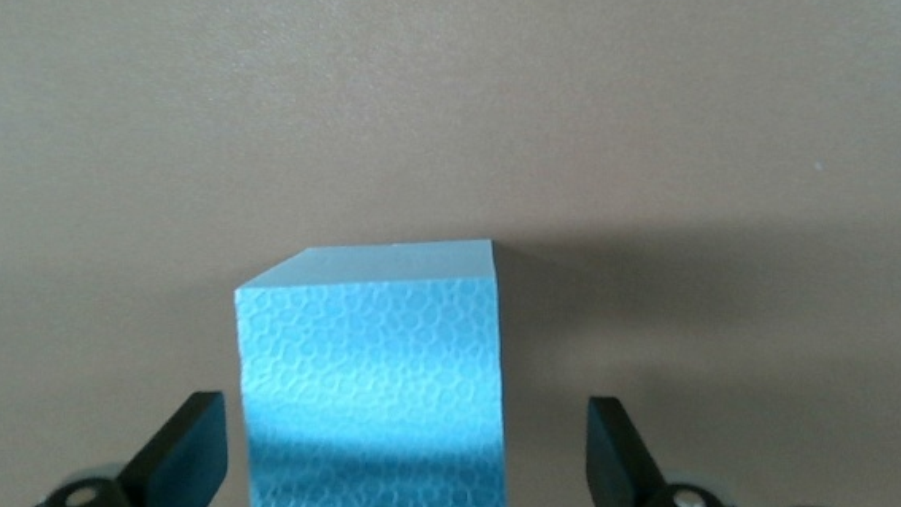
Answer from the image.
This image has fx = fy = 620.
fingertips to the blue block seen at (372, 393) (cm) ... 4
